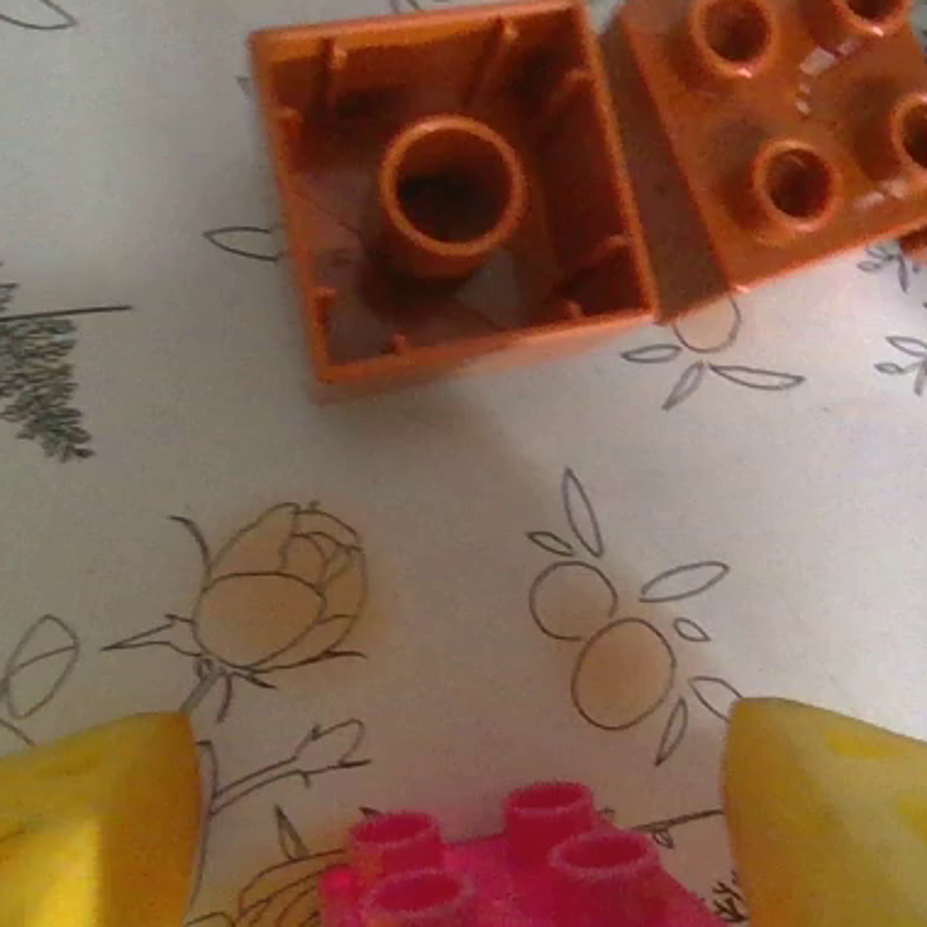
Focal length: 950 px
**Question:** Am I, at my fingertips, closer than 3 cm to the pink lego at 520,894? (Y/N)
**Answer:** Y

